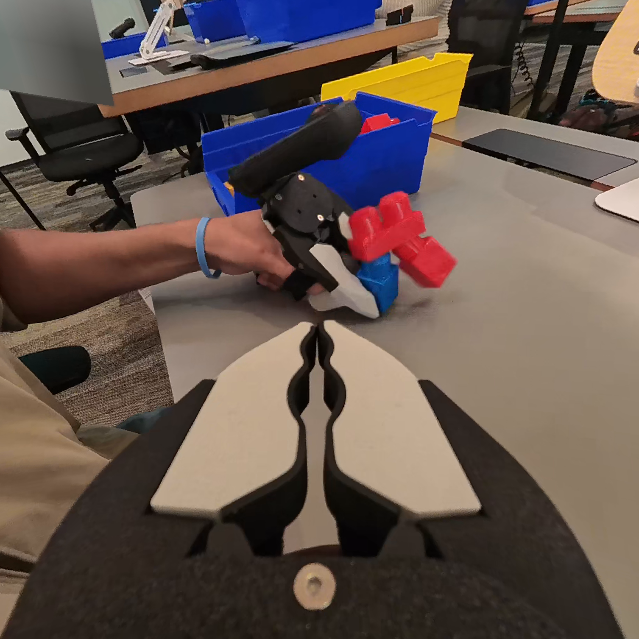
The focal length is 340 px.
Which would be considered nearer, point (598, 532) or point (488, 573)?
point (488, 573)

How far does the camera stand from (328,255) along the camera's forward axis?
1.036 feet

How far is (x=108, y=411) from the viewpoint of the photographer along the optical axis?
1246mm

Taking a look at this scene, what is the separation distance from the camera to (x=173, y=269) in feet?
1.235

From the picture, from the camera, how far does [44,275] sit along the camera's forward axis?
1.168 ft

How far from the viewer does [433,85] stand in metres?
0.713

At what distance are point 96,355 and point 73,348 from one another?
125.8 cm

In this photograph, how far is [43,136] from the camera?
2.058 meters

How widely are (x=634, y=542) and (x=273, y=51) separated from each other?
0.941 meters

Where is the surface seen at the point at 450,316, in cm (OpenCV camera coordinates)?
(12.6, 0.1, 33.1)

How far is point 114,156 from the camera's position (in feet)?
6.230

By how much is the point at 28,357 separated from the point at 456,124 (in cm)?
85.6

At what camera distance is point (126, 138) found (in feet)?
6.731

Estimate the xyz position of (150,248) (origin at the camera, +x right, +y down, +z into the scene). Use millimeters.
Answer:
(-175, -70, 363)

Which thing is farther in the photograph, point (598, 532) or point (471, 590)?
point (598, 532)

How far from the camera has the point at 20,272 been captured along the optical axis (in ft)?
1.151

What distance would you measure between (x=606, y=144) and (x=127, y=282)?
737mm

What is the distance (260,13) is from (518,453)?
104.0 cm

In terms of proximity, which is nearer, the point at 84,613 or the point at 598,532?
the point at 84,613

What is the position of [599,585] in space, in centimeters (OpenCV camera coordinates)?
(4.4, 4.2, 4.9)

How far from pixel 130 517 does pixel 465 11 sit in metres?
1.985
